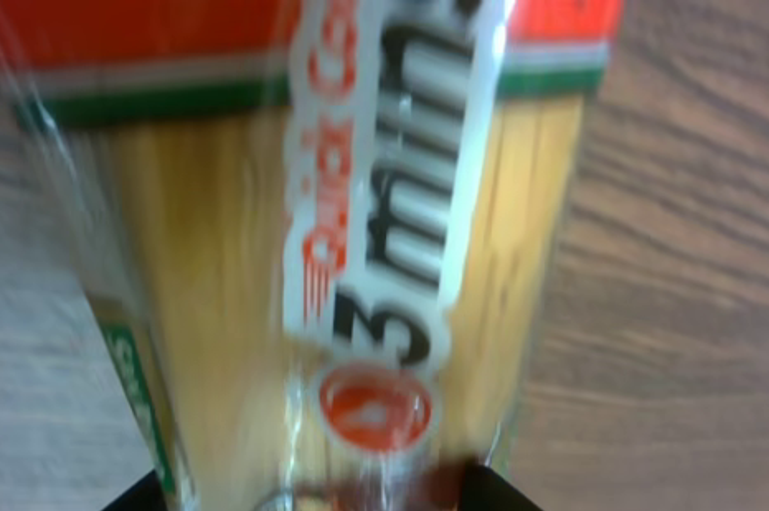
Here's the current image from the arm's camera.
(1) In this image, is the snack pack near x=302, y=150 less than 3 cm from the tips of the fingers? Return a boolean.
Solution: False
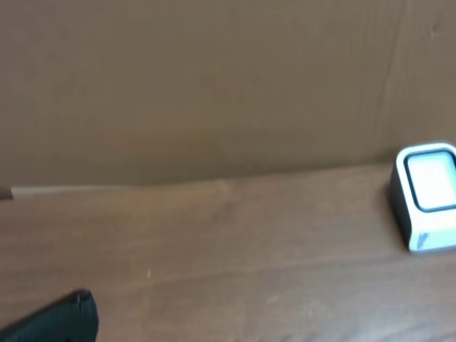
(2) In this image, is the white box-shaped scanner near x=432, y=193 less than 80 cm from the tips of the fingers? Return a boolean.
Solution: True
